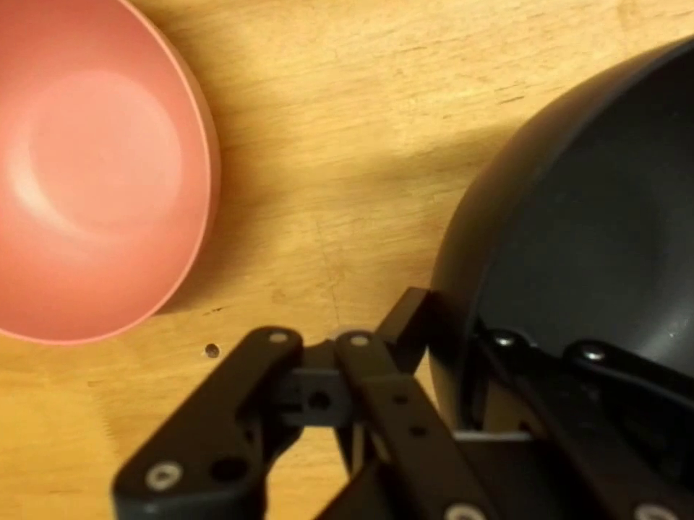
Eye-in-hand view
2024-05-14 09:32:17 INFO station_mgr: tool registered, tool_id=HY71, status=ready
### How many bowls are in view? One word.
Two

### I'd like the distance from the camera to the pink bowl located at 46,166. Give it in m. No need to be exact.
0.30 m

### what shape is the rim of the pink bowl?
Round, like a circle

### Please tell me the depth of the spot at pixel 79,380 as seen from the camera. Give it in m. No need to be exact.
0.34 m

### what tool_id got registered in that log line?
The registered tool_id is HY71.

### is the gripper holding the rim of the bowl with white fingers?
No, the fingers are black

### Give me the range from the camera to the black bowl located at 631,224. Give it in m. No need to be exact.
0.20 m

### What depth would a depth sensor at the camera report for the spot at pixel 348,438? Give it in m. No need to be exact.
0.12 m

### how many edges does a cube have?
A cube has 12 edges.

